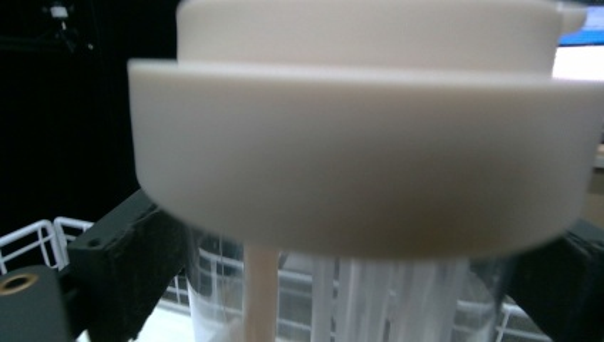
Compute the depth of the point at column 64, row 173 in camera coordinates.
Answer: approximately 117.9 cm
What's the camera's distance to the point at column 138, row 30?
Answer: approximately 111.2 cm
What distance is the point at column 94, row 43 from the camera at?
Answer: approximately 108.8 cm
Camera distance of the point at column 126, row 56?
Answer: approximately 114.2 cm
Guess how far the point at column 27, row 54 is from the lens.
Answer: approximately 101.3 cm
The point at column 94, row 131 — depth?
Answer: approximately 118.6 cm
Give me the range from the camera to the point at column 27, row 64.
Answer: approximately 101.8 cm
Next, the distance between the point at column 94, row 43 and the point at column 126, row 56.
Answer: approximately 10.1 cm
